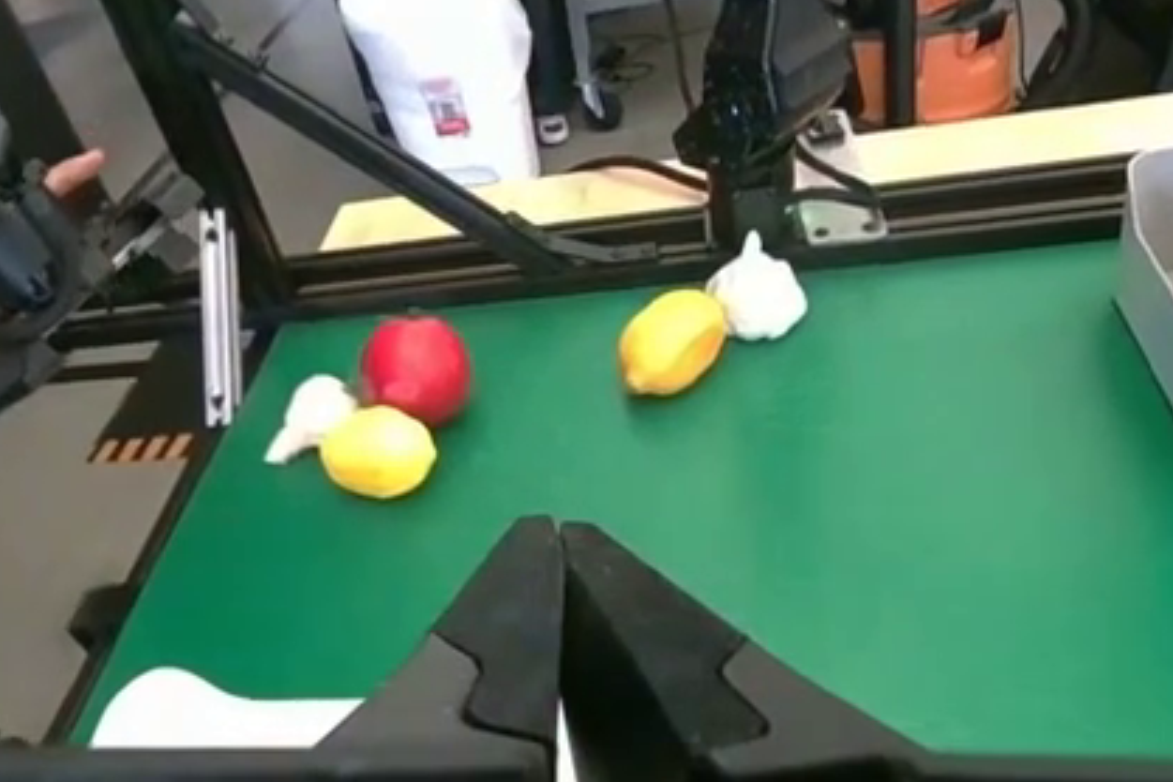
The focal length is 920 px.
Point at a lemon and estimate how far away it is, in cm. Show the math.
Pixel: (673, 338)
Edge pixels: (620, 343), (721, 343)
Size in pixels = 721 - 620 = 101 px
Actual size: about 6.0 cm
Distance = focal length * actual size / size in pixels = 920 * 6.0 / 101 = 54.7 cm
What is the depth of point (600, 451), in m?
0.528
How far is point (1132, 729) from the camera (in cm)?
34.7
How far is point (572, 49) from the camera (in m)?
2.713
